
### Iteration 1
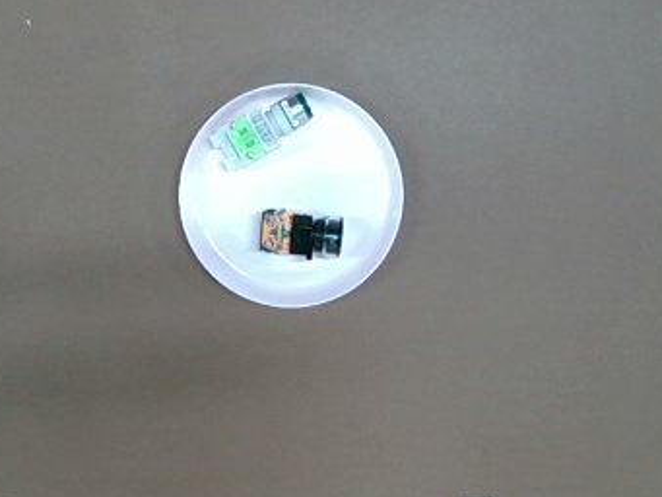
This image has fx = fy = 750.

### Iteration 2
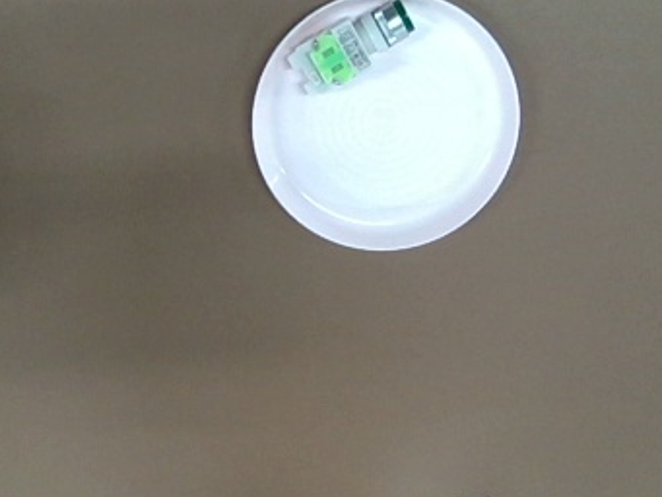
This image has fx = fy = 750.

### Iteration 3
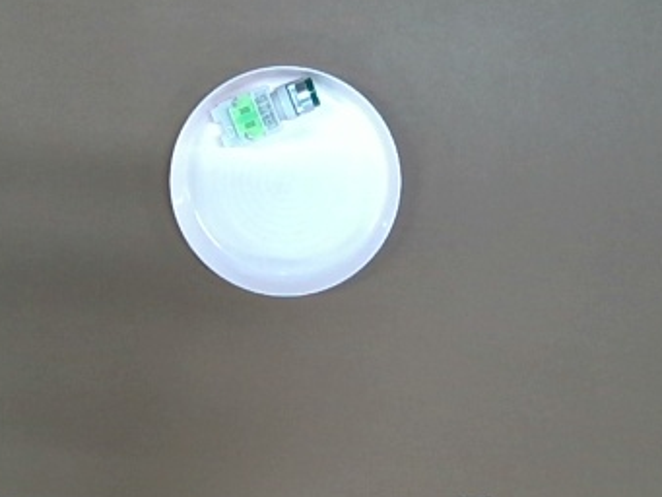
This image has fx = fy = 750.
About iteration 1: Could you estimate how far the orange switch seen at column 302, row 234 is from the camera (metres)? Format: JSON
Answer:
{"value_m": 0.623}
